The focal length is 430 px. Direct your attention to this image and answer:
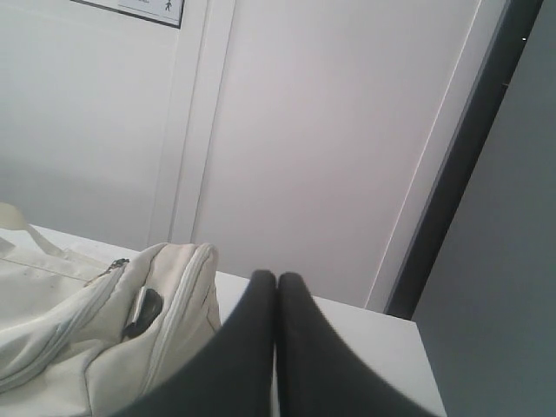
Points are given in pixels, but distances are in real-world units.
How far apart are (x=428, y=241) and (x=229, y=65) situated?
2.097 ft

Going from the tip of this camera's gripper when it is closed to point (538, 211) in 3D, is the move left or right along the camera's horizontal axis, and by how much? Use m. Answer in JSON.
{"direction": "right", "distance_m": 0.364}

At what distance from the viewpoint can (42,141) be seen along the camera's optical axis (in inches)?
44.41

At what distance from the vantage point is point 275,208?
3.655 feet

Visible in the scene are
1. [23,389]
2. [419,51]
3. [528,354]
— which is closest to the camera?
[23,389]

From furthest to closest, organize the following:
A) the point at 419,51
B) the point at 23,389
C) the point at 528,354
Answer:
the point at 419,51 > the point at 528,354 > the point at 23,389

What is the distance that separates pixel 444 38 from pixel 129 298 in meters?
0.858

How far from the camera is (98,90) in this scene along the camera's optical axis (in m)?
1.072

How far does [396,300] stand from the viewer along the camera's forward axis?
114.3cm

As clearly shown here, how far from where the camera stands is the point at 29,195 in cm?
118.0

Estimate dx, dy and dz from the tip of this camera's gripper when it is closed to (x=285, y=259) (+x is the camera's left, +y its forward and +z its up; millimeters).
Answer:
(-25, 1039, -160)

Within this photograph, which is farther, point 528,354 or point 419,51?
point 419,51

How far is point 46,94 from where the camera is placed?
1088 millimetres

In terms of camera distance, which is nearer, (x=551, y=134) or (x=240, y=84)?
(x=551, y=134)

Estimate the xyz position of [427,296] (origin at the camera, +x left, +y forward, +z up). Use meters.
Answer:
(-0.357, 1.016, -0.255)

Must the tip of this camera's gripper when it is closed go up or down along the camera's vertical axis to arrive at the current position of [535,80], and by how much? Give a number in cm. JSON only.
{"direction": "up", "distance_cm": 21.8}

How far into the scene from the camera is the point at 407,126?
1008mm

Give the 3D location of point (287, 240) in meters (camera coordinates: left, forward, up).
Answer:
(-0.031, 1.139, -0.138)

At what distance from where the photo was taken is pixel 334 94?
3.301 feet

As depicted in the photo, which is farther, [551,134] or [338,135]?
[338,135]

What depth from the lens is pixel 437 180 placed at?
1018 mm

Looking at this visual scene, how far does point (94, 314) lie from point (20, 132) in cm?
95.9

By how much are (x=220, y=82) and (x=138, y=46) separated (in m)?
0.211

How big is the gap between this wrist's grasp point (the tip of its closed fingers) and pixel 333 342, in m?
0.041

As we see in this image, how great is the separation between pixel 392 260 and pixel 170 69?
73.8 cm

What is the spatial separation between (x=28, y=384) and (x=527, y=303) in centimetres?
56.1

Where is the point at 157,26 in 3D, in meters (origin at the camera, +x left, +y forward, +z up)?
(0.278, 1.009, 0.379)
